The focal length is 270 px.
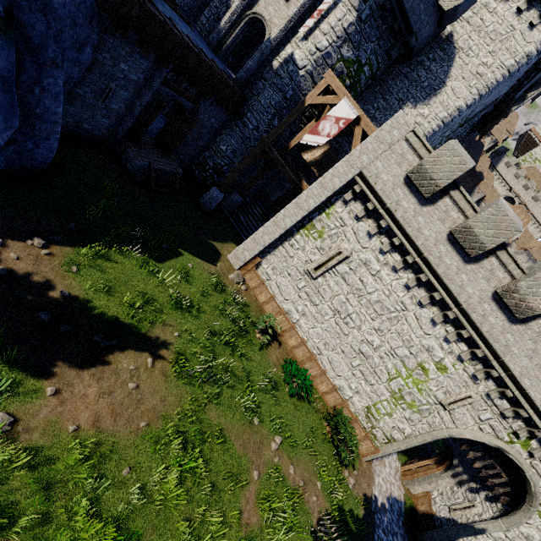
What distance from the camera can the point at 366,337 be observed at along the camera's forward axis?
13859mm

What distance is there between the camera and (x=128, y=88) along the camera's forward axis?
11.1 metres

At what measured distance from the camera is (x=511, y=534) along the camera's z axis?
12812 mm

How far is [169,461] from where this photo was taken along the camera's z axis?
7.38m

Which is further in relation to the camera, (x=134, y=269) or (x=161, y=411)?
(x=134, y=269)

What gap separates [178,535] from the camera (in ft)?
21.7

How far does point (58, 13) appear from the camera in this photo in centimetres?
733

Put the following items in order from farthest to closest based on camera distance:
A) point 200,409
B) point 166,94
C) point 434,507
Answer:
1. point 434,507
2. point 166,94
3. point 200,409

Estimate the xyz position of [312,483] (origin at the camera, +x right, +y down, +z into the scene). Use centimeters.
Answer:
(169, 863, 1094)

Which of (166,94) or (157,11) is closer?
(157,11)

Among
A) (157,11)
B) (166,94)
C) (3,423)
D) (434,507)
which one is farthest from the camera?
(434,507)

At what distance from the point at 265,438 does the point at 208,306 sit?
5684 millimetres

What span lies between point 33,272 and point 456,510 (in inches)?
872

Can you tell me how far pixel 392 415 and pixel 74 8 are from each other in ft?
65.9

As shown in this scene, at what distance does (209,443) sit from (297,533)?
447cm

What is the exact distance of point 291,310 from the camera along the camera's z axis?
15164 millimetres

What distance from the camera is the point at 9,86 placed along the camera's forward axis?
688 cm

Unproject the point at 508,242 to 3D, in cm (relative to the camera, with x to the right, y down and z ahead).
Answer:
(4203, -500, 4778)

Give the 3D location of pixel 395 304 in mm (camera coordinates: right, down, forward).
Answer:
(6032, 1656, 13086)

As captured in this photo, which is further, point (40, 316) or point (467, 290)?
point (467, 290)

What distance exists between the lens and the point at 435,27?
14562 mm

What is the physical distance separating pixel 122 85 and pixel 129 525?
1430 centimetres

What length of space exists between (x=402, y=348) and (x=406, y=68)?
16.4m
